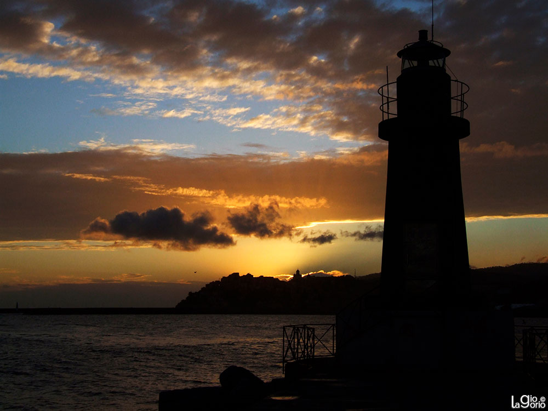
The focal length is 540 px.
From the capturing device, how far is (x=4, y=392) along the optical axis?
30.7m

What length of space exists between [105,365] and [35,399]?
15.4 metres

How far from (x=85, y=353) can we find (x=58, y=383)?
22.3 metres

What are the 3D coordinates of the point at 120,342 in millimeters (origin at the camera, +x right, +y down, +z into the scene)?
(-20064, 17918, 70438)

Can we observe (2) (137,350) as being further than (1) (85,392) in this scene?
Yes

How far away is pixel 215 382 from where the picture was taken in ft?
108

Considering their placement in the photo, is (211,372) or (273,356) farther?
(273,356)

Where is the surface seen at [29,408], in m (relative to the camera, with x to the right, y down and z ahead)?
(-11.73, 9.75, 25.92)

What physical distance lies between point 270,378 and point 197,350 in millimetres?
25428

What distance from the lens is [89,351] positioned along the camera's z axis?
189 feet

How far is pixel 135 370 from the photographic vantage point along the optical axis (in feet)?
130

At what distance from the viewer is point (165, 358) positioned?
160 feet

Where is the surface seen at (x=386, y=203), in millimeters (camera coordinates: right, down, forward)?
(3750, -64, 17969)

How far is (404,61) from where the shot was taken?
17.9m

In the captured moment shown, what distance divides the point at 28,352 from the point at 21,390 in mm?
29940

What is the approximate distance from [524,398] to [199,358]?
3959 cm

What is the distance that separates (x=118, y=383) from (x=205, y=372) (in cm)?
666

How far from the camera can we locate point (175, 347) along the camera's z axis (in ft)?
200

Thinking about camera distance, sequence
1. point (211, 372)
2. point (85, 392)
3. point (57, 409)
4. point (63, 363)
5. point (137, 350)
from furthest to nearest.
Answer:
point (137, 350) → point (63, 363) → point (211, 372) → point (85, 392) → point (57, 409)

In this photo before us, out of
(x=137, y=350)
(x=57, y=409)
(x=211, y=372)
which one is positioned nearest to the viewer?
(x=57, y=409)

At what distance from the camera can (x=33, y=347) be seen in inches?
2547

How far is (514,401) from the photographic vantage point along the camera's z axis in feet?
36.8

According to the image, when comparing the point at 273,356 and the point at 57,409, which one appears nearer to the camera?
the point at 57,409
